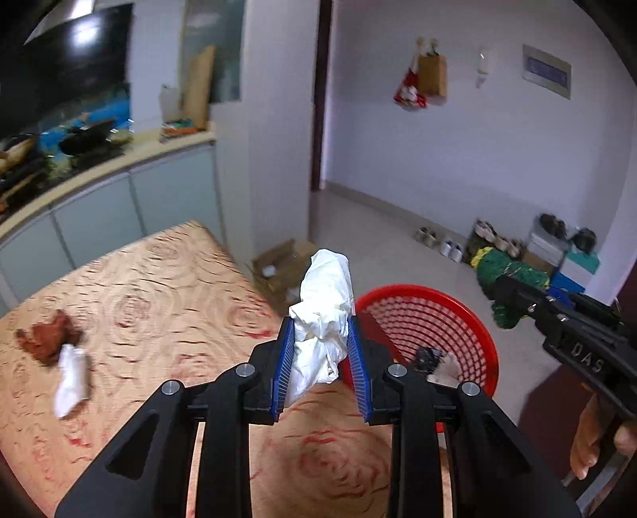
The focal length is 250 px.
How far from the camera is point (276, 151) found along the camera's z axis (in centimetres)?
84.0

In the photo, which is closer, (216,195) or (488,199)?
(216,195)

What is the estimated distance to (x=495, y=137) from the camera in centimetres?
116.8

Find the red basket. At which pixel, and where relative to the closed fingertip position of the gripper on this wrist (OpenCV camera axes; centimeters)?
(470,319), offset (20.7, 3.9, 15.2)

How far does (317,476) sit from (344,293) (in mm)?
148

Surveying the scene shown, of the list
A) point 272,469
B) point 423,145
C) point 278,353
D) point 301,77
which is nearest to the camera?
point 278,353

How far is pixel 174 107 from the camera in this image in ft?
3.181

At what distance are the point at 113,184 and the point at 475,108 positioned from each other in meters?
2.046

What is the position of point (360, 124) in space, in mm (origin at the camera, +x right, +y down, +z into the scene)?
(360, -1208, 1851)

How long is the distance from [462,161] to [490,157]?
227mm

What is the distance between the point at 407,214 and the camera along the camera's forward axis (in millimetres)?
1945

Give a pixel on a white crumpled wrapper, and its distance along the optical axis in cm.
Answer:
(325, 315), 11.5 cm

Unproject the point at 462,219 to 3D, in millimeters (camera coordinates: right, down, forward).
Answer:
(1102, -345, 1627)

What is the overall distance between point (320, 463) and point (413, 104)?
1948 millimetres

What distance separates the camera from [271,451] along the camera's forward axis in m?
0.151

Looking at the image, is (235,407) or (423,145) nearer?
(235,407)

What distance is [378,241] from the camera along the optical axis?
168.7 cm

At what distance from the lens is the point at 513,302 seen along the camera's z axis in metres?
0.114

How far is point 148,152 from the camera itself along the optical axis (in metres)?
0.686
